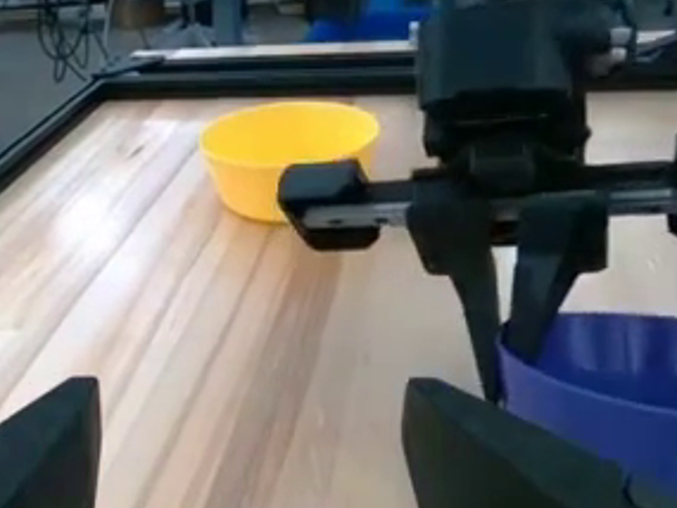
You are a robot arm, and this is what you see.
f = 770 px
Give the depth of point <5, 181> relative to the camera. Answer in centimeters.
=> Depth: 57.3 cm.
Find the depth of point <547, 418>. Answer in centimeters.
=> Its depth is about 25.3 cm.
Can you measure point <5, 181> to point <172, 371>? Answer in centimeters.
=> It comes to 29.9 cm.
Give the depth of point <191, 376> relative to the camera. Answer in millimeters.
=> I'd say 361 mm.
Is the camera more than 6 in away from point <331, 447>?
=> Yes
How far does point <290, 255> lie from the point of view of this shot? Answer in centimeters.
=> Around 46.3 cm.
